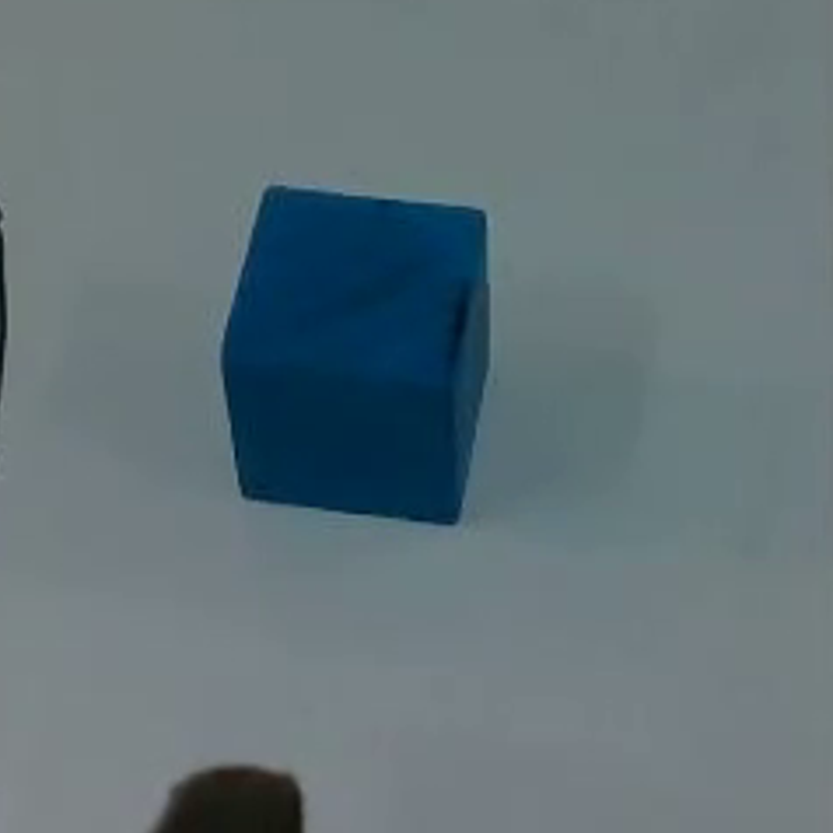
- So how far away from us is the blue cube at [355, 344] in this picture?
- 0.431m.
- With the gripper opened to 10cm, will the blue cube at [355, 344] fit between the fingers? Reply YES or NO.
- YES.
